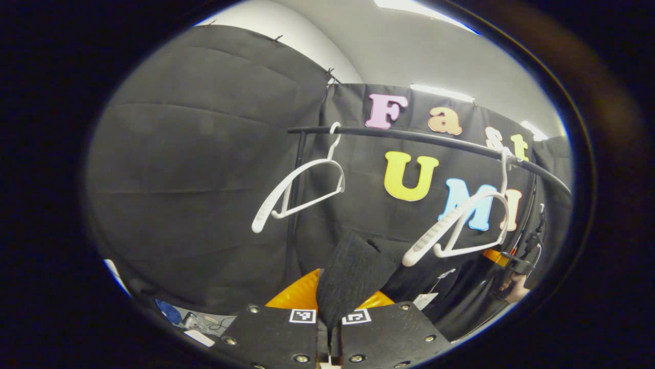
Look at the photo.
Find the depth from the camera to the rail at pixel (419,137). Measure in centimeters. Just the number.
24.2

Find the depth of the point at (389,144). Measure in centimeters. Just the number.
98.4

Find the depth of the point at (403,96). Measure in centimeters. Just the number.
97.3

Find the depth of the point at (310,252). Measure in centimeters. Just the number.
105.8

